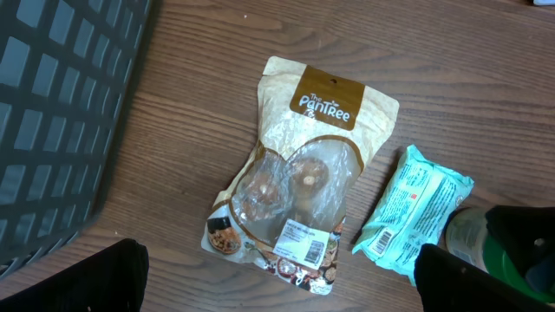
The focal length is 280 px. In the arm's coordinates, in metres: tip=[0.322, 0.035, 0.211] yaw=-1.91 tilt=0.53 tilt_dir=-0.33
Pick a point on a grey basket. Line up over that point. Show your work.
Grey basket: pixel (72, 48)
Going straight down, the gripper lands at: (278, 204)
Offset right in the image ≈ -0.143 m
Offset up in the image ≈ 0.114 m
Image right, in the arm's axes = (cos(yaw), sin(yaw)) = (cos(-1.91), sin(-1.91)) = (-0.333, -0.943)
Image up, in the arm's axes = (-sin(yaw), cos(yaw)) = (0.943, -0.333)
Move = offset right × image right + offset up × image up = -0.143 × (-0.333, -0.943) + 0.114 × (0.943, -0.333) = (0.155, 0.097) m
Target = tip + move = (0.322, 0.035) + (0.155, 0.097) = (0.477, 0.132) m
Length of the move = √(0.155² + 0.097²) = 0.183 m
Already lined up (within 0.02 m)? 0.183 ≥ 0.02, so no
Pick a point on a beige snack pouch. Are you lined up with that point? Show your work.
Beige snack pouch: pixel (326, 118)
Going straight down, the gripper lands at: (278, 204)
Offset right in the image ≈ 0.047 m
Offset up in the image ≈ 0.087 m
Image right, in the arm's axes = (cos(yaw), sin(yaw)) = (cos(-1.91), sin(-1.91)) = (-0.333, -0.943)
Image up, in the arm's axes = (-sin(yaw), cos(yaw)) = (0.943, -0.333)
Move = offset right × image right + offset up × image up = 0.047 × (-0.333, -0.943) + 0.087 × (0.943, -0.333) = (0.066, -0.073) m
Target = tip + move = (0.322, 0.035) + (0.066, -0.073) = (0.388, -0.038) m
Length of the move = √(0.066² + (-0.073)²) = 0.098 m
Lined up (within 0.02 m)? 0.098 ≥ 0.02, so no
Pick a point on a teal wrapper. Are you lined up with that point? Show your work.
Teal wrapper: pixel (428, 189)
Going straight down, the gripper lands at: (278, 204)
Offset right in the image ≈ 0.151 m
Offset up in the image ≈ 0.016 m
Image right, in the arm's axes = (cos(yaw), sin(yaw)) = (cos(-1.91), sin(-1.91)) = (-0.333, -0.943)
Image up, in the arm's axes = (-sin(yaw), cos(yaw)) = (0.943, -0.333)
Move = offset right × image right + offset up × image up = 0.151 × (-0.333, -0.943) + 0.016 × (0.943, -0.333) = (-0.035, -0.148) m
Target = tip + move = (0.322, 0.035) + (-0.035, -0.148) = (0.287, -0.113) m
Length of the move = √((-0.035)² + (-0.148)²) = 0.152 m
Lined up (within 0.02 m)? 0.152 ≥ 0.02, so no
